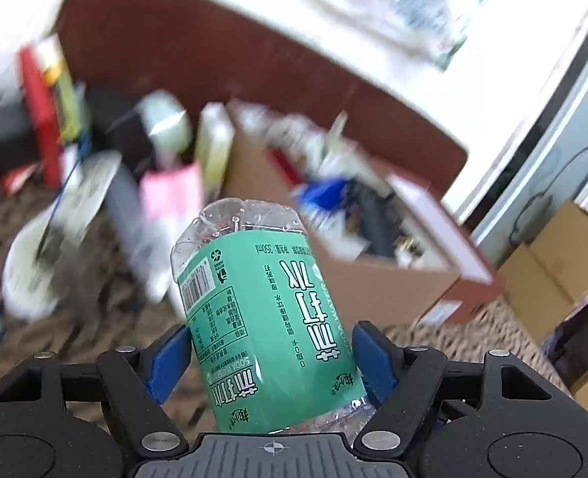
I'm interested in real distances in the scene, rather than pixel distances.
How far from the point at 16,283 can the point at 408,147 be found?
0.704 metres

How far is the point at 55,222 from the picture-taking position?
318 mm

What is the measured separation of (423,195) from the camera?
764 millimetres

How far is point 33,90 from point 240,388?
33.9cm

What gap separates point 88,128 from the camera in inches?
14.33

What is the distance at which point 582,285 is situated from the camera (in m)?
1.126

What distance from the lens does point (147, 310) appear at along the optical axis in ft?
1.011

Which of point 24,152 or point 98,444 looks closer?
point 98,444

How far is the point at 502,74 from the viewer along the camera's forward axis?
2.467 feet

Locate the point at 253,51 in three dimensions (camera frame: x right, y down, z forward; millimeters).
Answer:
(-53, -265, 481)

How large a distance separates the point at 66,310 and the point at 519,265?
1.558 m

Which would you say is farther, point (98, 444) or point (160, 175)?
point (160, 175)

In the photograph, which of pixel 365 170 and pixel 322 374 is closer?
pixel 322 374

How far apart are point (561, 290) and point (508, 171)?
576 millimetres

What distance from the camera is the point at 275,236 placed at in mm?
145

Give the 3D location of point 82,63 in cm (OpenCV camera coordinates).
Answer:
(-26.8, -22.9, 38.8)

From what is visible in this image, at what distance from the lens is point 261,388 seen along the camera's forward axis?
112 millimetres

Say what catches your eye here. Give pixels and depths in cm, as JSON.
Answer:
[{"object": "cardboard box", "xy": [361, 274], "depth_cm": 35.0}, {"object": "green label", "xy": [261, 324], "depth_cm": 12.2}]
